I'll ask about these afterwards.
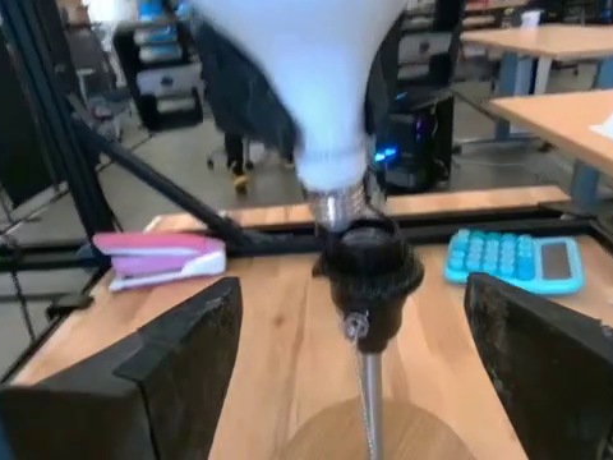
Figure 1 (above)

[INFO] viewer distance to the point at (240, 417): 37.9 cm.
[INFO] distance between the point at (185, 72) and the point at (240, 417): 30.3 cm.
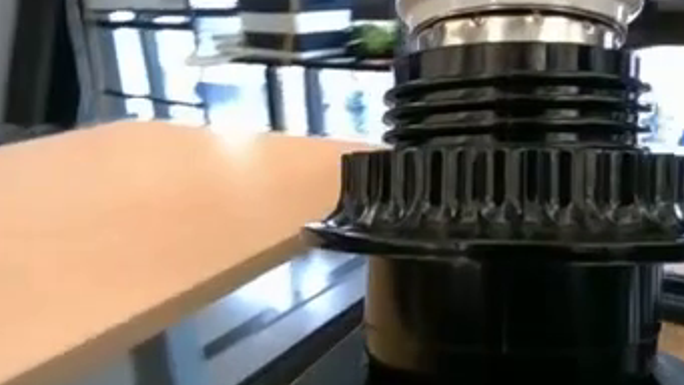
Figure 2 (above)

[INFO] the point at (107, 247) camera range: 69.7 cm.
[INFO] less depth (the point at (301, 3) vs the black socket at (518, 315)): The black socket at (518, 315).
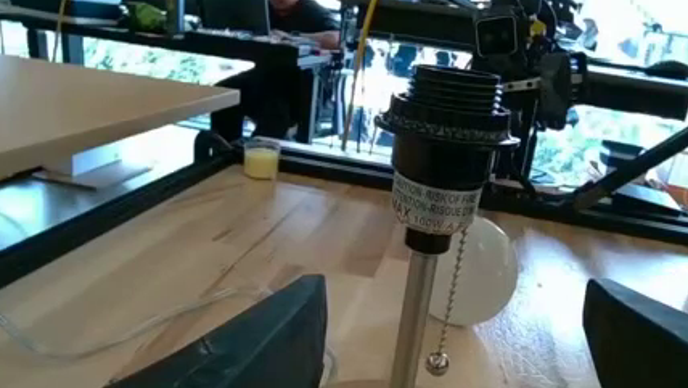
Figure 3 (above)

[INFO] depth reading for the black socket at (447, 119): 17.6 cm.
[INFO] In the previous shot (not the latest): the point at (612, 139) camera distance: 7.6 cm.
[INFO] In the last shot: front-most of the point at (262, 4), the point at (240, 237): The point at (240, 237).
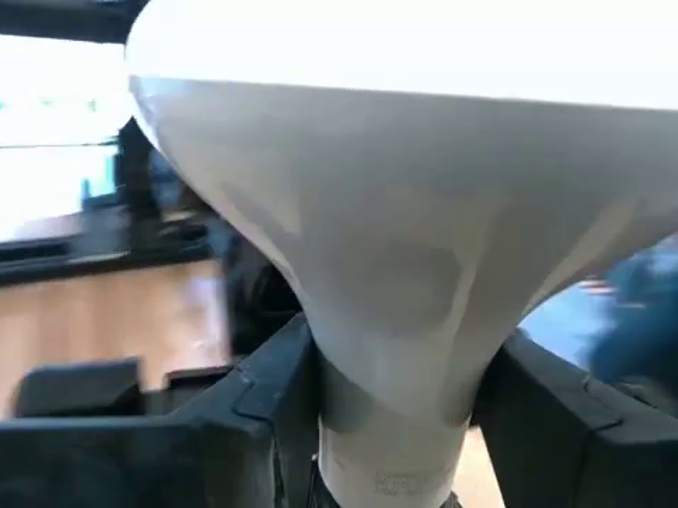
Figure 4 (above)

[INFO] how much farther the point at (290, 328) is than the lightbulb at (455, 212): 3.9 cm.
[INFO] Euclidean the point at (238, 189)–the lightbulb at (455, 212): 3.0 cm.
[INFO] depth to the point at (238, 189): 6.5 cm.
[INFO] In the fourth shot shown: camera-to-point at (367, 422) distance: 9.1 cm.
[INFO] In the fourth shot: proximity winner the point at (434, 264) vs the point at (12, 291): The point at (434, 264).
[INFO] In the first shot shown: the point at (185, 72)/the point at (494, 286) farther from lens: The point at (185, 72).
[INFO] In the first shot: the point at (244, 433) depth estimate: 36.2 cm.
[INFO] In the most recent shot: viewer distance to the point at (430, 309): 7.1 cm.
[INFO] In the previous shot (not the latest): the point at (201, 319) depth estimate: 42.8 cm.
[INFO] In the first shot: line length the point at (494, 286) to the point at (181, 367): 6.7 cm.
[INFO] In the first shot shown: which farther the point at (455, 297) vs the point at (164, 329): The point at (455, 297).
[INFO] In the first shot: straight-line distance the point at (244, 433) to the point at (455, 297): 28.9 cm.
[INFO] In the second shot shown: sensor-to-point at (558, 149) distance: 7.0 cm.
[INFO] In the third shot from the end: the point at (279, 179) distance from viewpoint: 89.5 cm.
